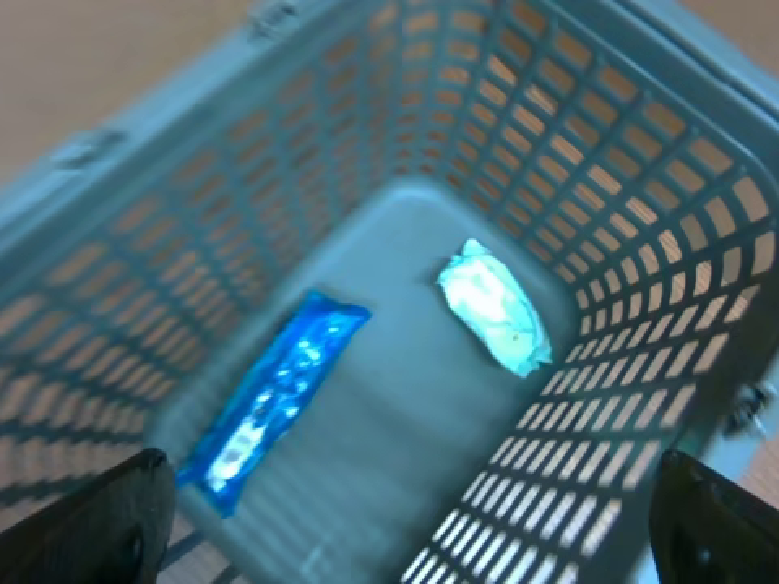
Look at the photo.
Q1. How far to go forward till I'm level with the grey basket located at (382, 130), in metres? Leave out the unit.
A1. 0.33

Q2. How far must the fingertips go to be at the pale mint packet located at (487, 299), in metres? Leave out the unit.
A2. 0.37

Q3. Should you shift left or right to be lined up with the grey basket located at (382, 130)?
A3. left

